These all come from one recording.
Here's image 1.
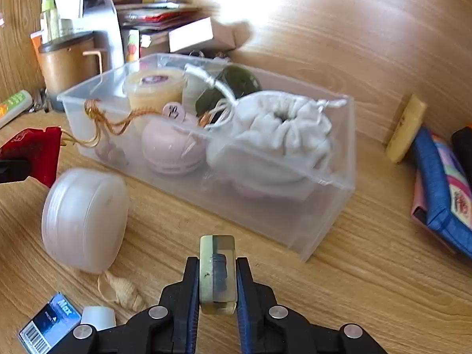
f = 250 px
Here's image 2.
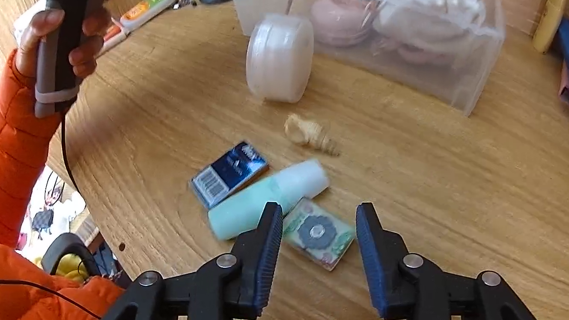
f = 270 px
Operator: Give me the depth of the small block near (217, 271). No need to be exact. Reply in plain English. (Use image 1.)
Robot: About 10 cm.
